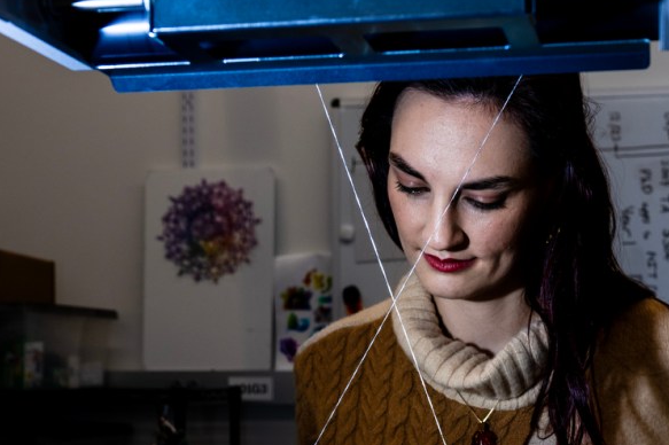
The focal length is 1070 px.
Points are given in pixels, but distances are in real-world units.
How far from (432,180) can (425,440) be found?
0.30 m

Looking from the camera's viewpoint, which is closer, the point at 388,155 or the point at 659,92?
the point at 388,155

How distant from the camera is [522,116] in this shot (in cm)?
116

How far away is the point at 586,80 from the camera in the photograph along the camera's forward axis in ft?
7.10

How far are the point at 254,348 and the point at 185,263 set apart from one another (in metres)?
0.23

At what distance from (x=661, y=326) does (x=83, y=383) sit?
132cm

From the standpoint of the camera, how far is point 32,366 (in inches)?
81.5

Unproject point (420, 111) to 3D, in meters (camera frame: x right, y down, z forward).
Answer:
(0.09, -0.12, 1.20)

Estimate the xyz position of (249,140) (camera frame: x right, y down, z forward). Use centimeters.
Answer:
(-18, -17, 225)

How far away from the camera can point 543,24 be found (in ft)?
2.23

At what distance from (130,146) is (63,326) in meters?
0.42

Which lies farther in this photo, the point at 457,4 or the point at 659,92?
the point at 659,92

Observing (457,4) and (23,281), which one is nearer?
(457,4)

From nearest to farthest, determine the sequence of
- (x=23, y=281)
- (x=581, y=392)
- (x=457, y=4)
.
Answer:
1. (x=457, y=4)
2. (x=581, y=392)
3. (x=23, y=281)

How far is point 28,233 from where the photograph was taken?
7.67ft

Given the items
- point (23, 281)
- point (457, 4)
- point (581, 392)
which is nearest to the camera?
point (457, 4)

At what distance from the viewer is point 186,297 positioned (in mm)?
2206

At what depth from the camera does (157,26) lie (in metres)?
0.69

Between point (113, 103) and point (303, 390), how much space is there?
113 centimetres

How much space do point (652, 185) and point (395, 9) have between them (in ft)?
5.30

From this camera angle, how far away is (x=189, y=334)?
2.21 m

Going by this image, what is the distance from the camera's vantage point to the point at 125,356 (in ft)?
7.48

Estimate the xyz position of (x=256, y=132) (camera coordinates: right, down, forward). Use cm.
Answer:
(-16, -19, 225)
